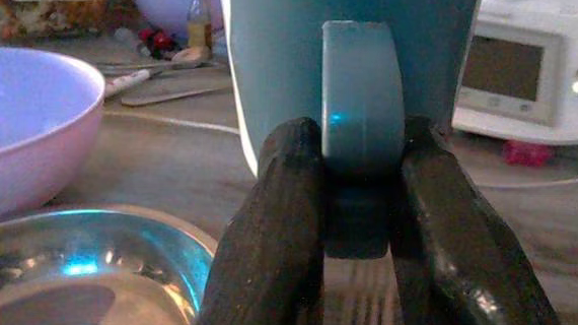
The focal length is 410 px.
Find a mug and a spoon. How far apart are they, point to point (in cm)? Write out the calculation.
Mug: at (350, 6), depth ≈ 9.1 cm
Spoon: at (190, 57), depth ≈ 47.7 cm
Difference in the image plane ≈ 16.7 cm
Depth difference = 47.7 - 9.1 = 38.6 cm
Total distance = √(difference in the image plane² + depth difference²) = √(16.7² + 38.6²) = 42.1 cm
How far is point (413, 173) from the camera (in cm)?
7.2
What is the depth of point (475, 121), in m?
0.339
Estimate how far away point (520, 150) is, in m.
0.338
